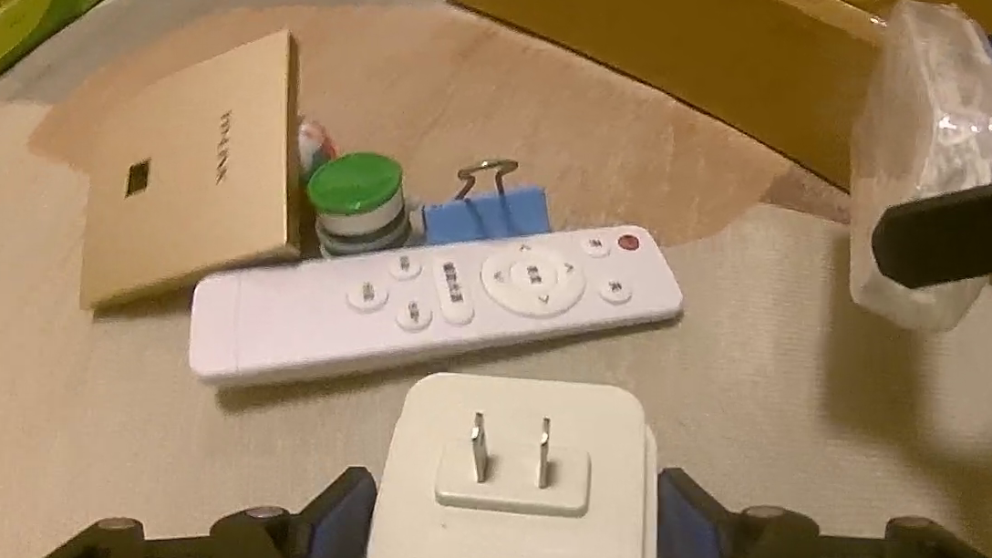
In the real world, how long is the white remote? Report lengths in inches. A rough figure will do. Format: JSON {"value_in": 6}
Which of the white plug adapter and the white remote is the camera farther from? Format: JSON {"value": "white remote"}
